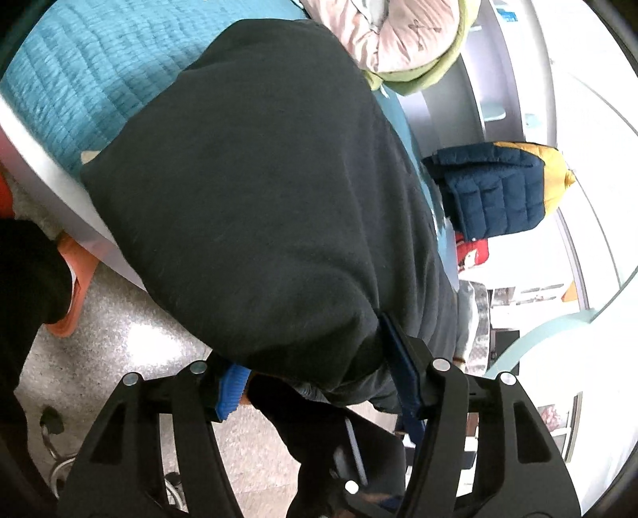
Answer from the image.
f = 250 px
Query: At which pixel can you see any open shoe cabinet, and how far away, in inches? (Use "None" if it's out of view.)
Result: None
